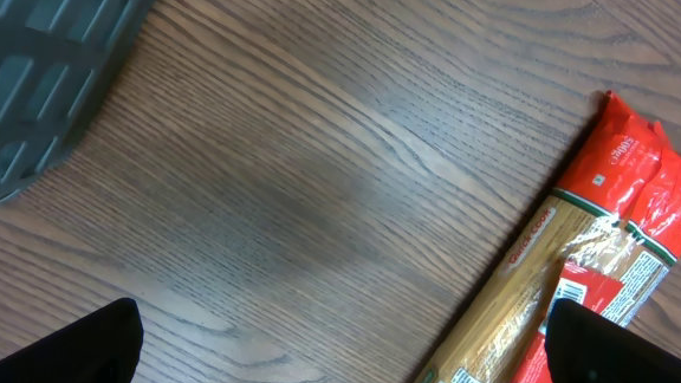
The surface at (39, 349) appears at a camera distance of 6.6 cm.
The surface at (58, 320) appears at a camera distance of 24.2 cm.
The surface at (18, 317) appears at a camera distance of 24.0 cm.
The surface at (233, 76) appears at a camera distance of 22.1 cm.
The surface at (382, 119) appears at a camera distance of 23.0 cm.
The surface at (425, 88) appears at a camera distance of 22.8 cm.
